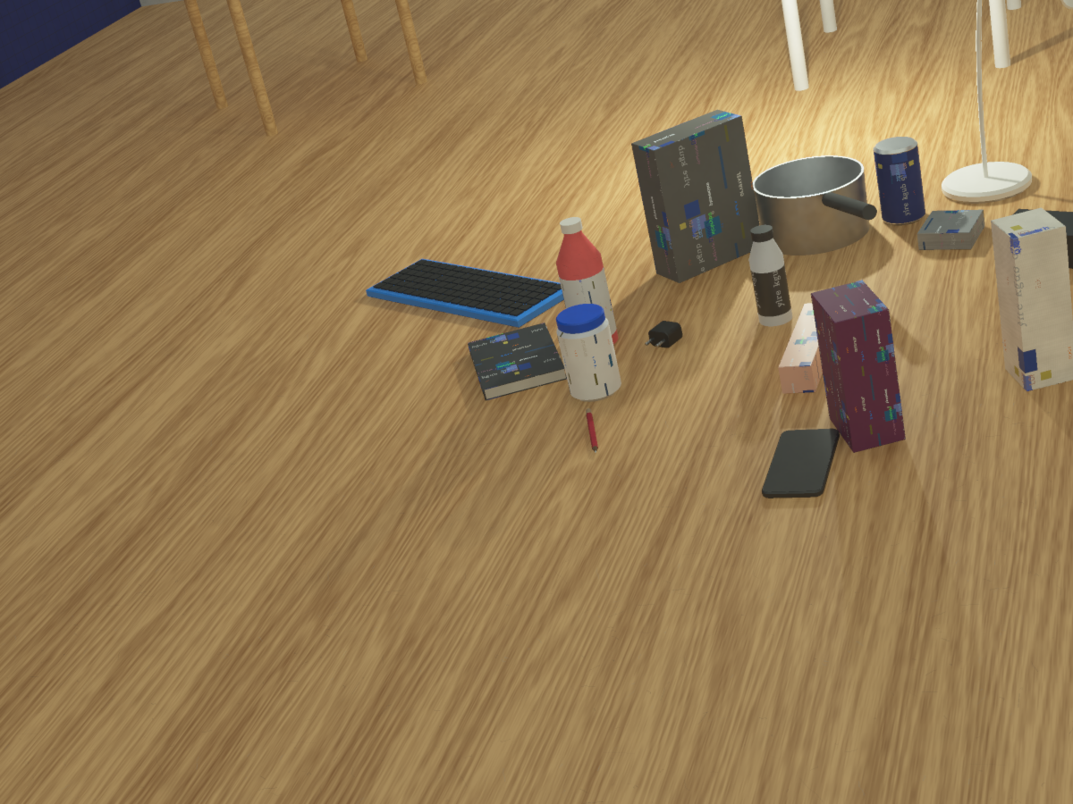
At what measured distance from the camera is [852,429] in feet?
6.438

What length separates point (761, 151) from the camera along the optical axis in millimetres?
2985

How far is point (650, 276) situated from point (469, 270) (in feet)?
1.040

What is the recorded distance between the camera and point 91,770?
1.730 meters

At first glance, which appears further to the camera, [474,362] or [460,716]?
[474,362]

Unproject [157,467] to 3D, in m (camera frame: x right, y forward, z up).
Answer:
(-0.531, 2.346, -0.092)

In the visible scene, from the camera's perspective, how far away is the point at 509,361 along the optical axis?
7.782ft

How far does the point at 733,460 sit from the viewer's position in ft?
6.631

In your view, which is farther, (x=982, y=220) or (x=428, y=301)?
(x=428, y=301)

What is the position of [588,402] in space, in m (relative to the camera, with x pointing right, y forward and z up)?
(0.070, 2.243, -0.001)

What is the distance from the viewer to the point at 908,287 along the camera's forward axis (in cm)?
235.2

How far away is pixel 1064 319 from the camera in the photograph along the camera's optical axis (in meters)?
1.984

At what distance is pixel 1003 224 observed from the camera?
1.972 m

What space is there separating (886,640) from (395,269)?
4.641 feet

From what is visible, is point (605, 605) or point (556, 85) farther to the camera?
point (556, 85)

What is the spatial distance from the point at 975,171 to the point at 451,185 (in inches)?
40.00

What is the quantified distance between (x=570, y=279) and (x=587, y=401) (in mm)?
196
